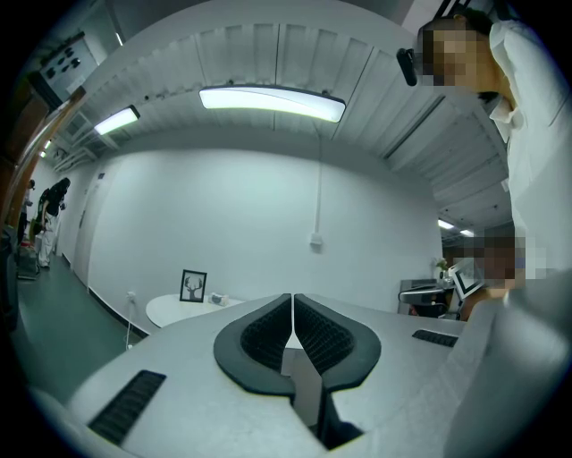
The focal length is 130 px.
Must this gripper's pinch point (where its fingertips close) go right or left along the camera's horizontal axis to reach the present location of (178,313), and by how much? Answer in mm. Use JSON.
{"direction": "left", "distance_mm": 569}

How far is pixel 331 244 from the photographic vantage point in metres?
1.15

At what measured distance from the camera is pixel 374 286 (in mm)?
1083

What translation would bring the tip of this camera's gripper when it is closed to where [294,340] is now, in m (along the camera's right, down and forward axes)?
(0.018, 0.471, 0.414)

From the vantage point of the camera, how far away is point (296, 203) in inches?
47.72

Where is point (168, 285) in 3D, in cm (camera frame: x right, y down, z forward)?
(-107.9, 51.9, 92.0)

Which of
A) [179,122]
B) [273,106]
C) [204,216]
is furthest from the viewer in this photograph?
[179,122]

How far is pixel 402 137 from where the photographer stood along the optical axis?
1.12m

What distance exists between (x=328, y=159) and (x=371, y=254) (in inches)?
42.82

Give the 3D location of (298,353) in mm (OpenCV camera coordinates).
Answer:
(42, 523, 441)

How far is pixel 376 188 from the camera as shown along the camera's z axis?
1.34 metres

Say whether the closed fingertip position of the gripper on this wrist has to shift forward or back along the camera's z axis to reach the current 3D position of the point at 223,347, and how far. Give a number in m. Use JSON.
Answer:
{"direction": "back", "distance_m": 0.068}

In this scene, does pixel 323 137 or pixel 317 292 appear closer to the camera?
pixel 317 292

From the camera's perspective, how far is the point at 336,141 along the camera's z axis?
1461 mm

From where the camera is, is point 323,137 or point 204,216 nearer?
point 204,216

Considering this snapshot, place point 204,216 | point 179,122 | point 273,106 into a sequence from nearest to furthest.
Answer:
point 273,106, point 204,216, point 179,122

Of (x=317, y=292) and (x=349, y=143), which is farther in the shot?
(x=349, y=143)

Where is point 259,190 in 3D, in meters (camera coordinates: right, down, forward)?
(-0.271, -0.353, 1.213)

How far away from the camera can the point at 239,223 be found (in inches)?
44.22

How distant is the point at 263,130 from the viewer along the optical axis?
4.636ft

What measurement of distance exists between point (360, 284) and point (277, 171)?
132.3cm

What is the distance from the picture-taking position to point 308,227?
1168mm

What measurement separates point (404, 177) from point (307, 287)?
6.189 ft

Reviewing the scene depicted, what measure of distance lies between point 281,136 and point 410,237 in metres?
1.90

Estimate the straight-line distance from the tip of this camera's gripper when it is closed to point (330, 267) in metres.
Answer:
1.09

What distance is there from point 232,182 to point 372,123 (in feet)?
5.31

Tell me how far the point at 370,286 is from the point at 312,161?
4.514 ft
